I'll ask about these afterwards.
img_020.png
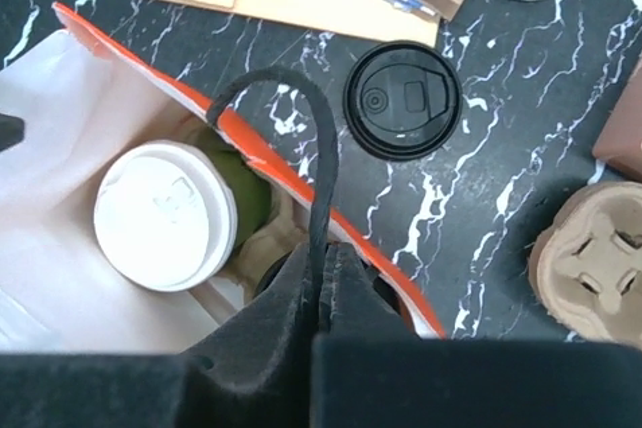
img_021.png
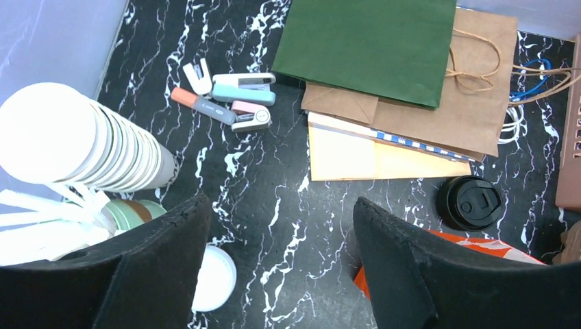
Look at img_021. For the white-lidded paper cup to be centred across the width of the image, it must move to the right.
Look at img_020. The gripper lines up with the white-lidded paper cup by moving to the left.
